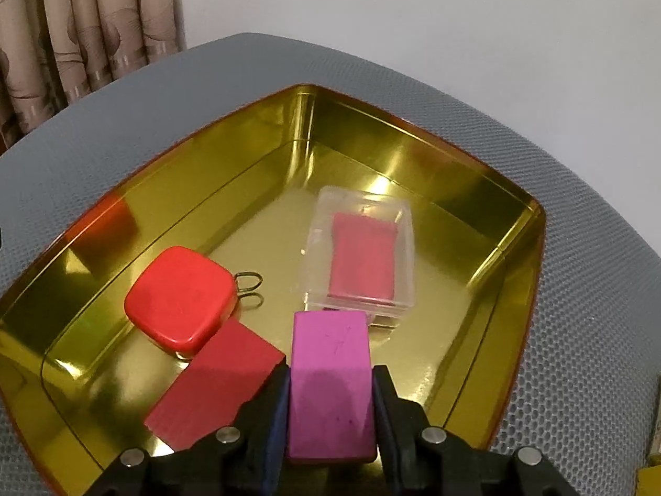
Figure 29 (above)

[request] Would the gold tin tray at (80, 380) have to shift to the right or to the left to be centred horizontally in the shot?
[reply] right
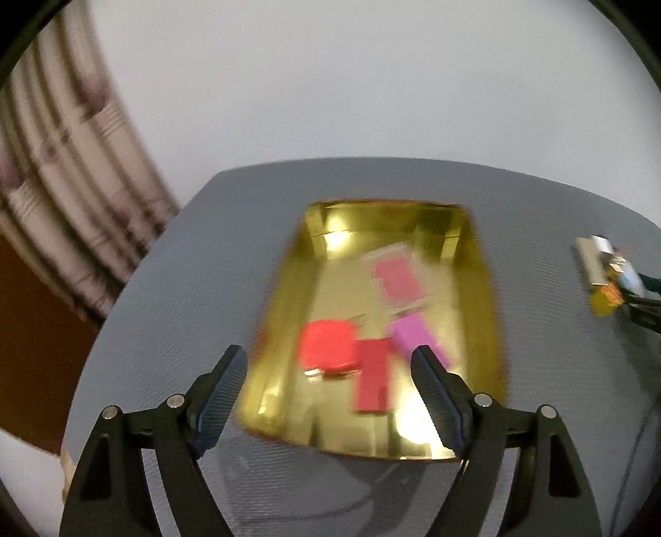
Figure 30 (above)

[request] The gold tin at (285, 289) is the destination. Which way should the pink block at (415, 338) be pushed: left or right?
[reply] left
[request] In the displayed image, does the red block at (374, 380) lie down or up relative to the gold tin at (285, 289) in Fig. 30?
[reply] down
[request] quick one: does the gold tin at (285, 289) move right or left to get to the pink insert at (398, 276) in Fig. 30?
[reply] right
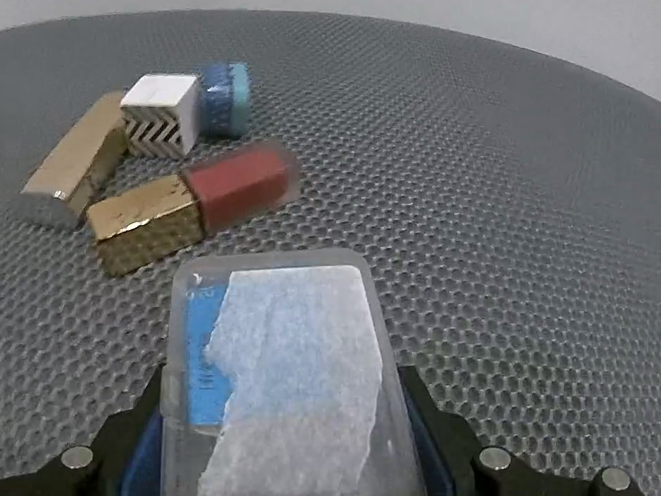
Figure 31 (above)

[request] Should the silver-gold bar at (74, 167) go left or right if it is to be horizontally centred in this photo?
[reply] right
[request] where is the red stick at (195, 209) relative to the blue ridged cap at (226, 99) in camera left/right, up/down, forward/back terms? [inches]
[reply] 0.2 left / 2.4 down / 1.7 back
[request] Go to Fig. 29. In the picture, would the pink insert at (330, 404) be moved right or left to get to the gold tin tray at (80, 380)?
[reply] left
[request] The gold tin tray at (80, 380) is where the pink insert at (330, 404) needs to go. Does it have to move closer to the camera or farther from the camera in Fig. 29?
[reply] farther
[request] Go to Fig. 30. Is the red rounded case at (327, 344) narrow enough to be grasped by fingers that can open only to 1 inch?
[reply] no
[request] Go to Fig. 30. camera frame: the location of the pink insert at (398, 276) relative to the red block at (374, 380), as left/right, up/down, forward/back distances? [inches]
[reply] 1.2 right / 3.0 up / 2.1 forward
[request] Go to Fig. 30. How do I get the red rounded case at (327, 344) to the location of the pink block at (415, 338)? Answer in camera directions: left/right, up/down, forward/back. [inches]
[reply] 2.8 right / 0.2 up / 0.2 back
